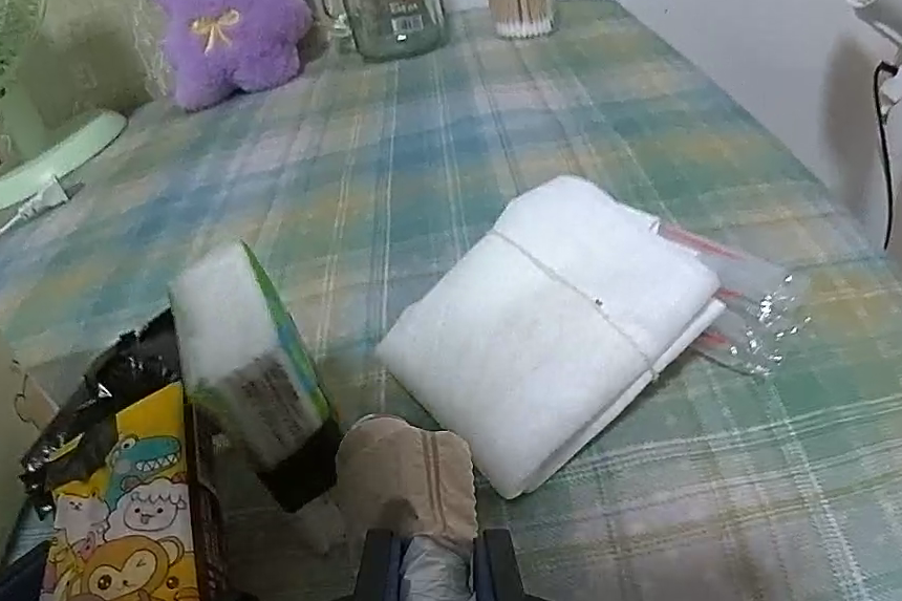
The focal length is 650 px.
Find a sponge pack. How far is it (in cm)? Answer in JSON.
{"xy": [255, 348], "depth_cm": 12.9}
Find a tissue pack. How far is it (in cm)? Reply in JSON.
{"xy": [123, 536], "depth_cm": 13.4}
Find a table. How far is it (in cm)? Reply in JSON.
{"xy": [807, 506], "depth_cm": 15.0}
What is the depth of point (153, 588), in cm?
12.3
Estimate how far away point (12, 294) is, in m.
0.349
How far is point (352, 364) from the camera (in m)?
0.226
